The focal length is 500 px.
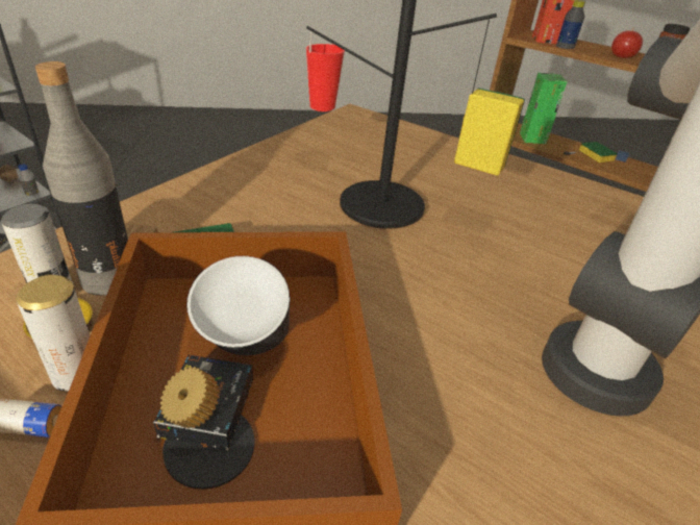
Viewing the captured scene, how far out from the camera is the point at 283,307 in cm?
58.0

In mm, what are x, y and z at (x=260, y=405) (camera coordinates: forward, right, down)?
(561, -100, 161)

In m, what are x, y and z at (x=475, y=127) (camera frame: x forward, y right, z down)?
(0.770, 0.188, -0.203)

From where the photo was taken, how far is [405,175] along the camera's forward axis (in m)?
1.038

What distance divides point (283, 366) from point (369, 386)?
0.144m

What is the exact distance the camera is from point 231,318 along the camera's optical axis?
0.589 metres

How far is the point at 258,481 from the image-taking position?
490 millimetres

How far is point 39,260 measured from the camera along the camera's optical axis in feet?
2.004

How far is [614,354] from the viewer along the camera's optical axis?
0.577 meters

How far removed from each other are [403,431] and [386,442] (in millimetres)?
103

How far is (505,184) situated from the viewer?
1035 millimetres

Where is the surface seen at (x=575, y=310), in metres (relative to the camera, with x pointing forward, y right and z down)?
(0.741, 0.321, 0.069)

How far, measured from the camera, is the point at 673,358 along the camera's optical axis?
0.680 m

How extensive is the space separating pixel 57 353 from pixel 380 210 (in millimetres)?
557

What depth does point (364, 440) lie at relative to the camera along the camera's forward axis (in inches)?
20.11

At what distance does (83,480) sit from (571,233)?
0.818 meters

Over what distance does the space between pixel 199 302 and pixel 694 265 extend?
510 mm
